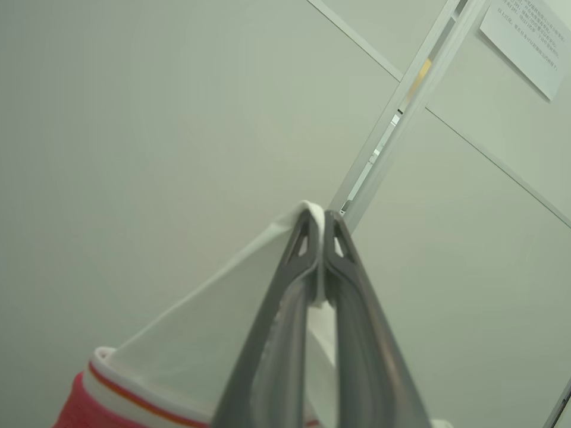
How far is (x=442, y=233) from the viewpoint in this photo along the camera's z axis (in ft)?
2.365

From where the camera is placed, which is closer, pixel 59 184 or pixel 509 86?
pixel 59 184

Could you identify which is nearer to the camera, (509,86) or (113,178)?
(113,178)

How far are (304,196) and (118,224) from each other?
0.360 metres

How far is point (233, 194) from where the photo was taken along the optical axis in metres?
0.594

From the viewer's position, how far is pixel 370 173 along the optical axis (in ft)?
2.136

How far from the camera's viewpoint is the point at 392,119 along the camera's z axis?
641 mm

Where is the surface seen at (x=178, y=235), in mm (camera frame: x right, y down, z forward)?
(-206, 41, 585)

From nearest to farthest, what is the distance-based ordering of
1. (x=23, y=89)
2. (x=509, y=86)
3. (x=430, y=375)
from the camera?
(x=23, y=89) → (x=509, y=86) → (x=430, y=375)

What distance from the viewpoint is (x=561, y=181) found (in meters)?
0.776

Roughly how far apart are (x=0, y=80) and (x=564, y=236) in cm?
141.1

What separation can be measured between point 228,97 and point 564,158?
37.57 inches

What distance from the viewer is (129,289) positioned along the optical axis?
0.582m

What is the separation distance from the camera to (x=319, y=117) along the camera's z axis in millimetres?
606

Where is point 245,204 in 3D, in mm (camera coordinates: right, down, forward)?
(-79, -19, 603)

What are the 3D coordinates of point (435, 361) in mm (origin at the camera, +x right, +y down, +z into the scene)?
(414, 409, 774)

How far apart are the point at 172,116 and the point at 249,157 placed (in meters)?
0.158

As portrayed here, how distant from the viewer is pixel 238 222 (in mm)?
606

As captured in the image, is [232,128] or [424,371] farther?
[424,371]

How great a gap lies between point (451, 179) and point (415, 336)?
1.383 ft

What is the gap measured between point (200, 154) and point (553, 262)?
1.066m

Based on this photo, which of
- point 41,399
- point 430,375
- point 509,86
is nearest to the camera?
point 41,399

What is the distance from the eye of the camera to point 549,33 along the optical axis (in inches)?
26.32
